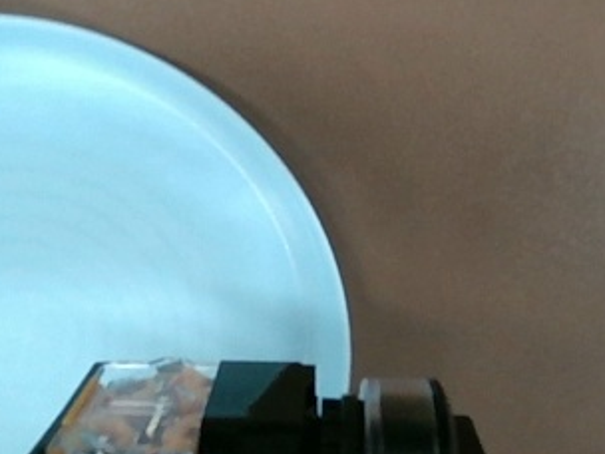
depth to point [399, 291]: 23.0 cm
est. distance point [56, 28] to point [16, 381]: 10.4 cm
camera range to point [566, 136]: 22.0 cm
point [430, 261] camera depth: 22.8 cm
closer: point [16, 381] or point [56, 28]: Point [56, 28]
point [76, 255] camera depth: 21.6 cm
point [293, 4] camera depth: 20.6 cm
